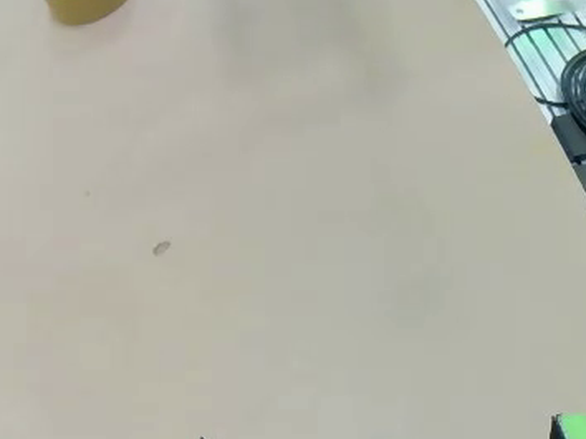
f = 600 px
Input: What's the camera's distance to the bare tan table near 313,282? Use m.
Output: 0.460 m
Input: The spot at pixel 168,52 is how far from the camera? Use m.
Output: 0.608 m
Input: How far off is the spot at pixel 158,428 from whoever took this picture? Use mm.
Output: 420 mm
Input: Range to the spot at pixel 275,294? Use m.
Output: 0.459 m
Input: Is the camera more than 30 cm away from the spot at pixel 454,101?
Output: yes
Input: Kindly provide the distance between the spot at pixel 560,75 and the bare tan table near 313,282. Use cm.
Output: 48.2 cm
